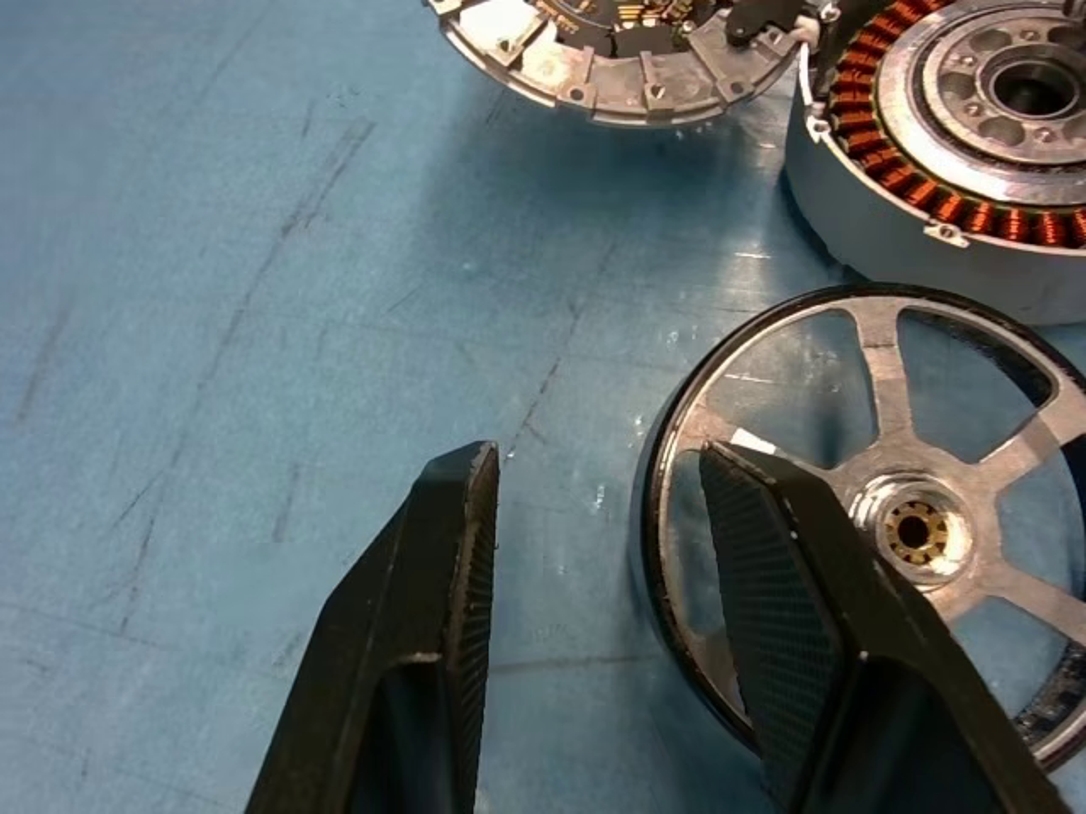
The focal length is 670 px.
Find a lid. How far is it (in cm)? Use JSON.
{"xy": [626, 60], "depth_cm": 13.6}
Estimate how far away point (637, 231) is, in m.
0.169
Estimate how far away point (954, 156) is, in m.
0.130
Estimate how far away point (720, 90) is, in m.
0.133
